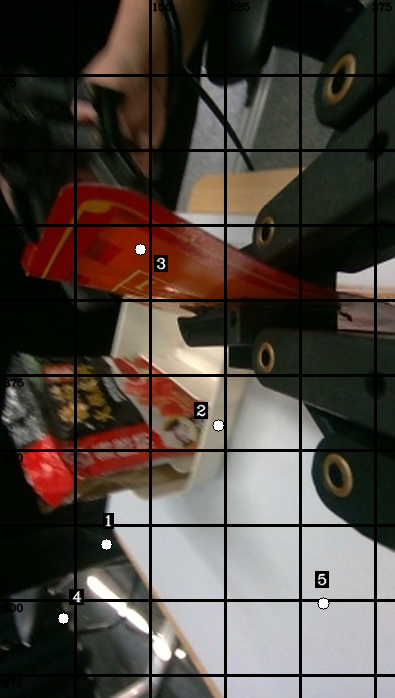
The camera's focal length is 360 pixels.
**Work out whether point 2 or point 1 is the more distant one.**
Point 1

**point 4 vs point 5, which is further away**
Point 4

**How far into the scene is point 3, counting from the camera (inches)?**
2.7 inches

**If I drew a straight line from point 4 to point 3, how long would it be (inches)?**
106.3 inches

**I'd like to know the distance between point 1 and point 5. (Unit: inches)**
53.6 inches

